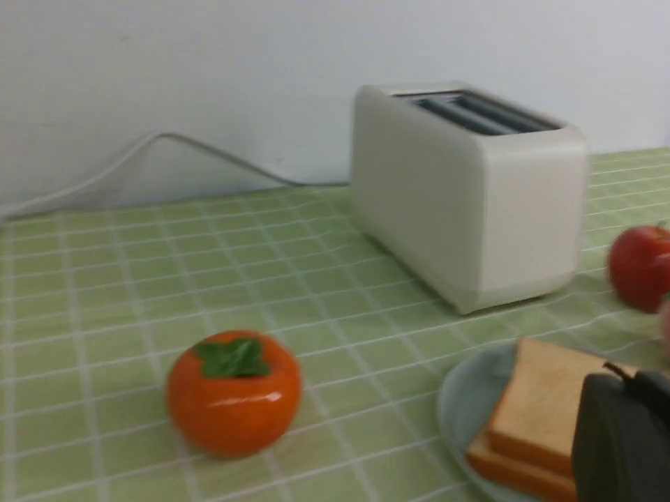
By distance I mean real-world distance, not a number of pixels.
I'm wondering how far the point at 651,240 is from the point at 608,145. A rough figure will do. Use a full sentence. The direct distance between the point at 608,145 and the point at 651,240 works out to 54 centimeters.
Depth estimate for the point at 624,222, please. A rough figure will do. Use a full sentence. The point at 624,222 appears at a camera distance of 77 centimeters.
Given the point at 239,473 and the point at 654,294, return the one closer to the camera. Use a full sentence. Between the point at 239,473 and the point at 654,294, the one more in the foreground is the point at 239,473.
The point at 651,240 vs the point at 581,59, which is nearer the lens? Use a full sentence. Of the point at 651,240 and the point at 581,59, the lower depth value goes to the point at 651,240.
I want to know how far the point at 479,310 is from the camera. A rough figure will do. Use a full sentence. The distance from the camera to the point at 479,310 is 56 centimeters.
